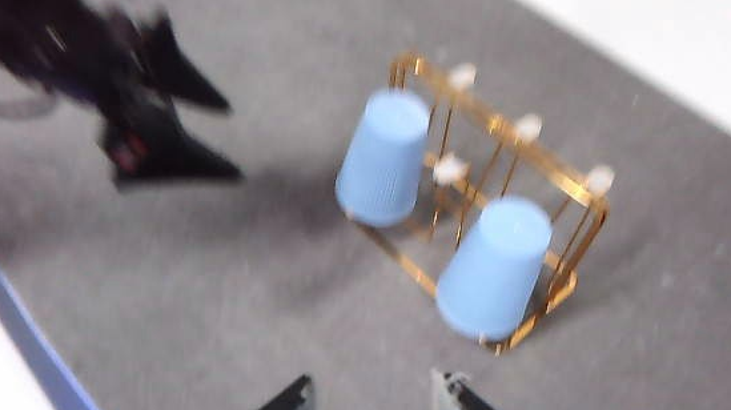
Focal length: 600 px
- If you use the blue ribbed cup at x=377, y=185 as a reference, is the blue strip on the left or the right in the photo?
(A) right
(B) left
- B
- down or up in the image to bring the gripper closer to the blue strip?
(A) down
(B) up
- A
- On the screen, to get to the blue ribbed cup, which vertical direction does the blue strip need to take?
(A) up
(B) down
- A
